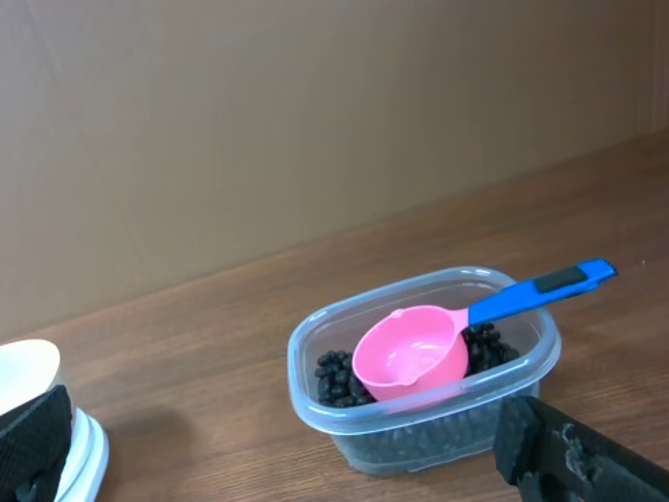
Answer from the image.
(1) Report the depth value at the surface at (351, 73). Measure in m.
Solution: 0.554
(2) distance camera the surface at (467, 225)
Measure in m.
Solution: 0.555
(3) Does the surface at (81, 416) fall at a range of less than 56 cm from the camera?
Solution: yes
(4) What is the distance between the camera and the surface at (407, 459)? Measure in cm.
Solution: 27.4
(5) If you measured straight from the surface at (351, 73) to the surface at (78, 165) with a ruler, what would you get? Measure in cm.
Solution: 36.4
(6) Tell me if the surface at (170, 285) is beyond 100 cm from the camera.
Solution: no
